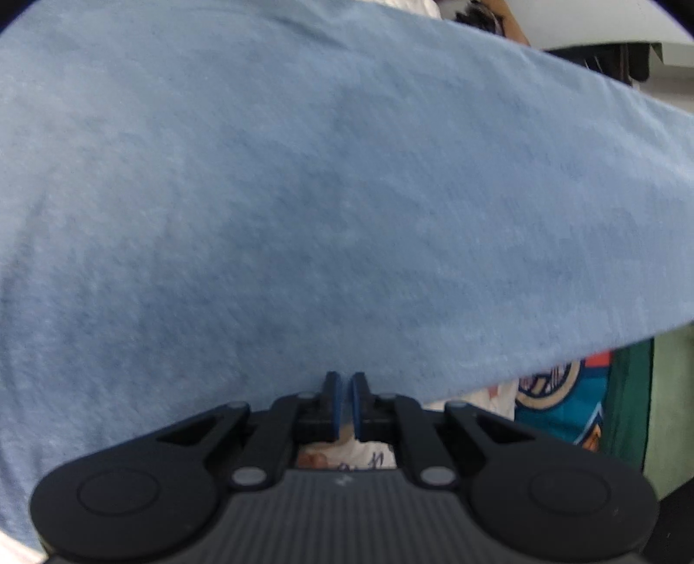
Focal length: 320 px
Is the point at 483,323 less than 9 centimetres away from where the picture was taken? Yes or no? no
What margin of depth does the point at 87,177 have over the point at 432,459, in centimeters? Roughly is fine. Spell it out. five centimetres
Estimate the distance between the camera and the point at 210,165. Use centimeters. Roughly is fine. Spell it out. fourteen centimetres
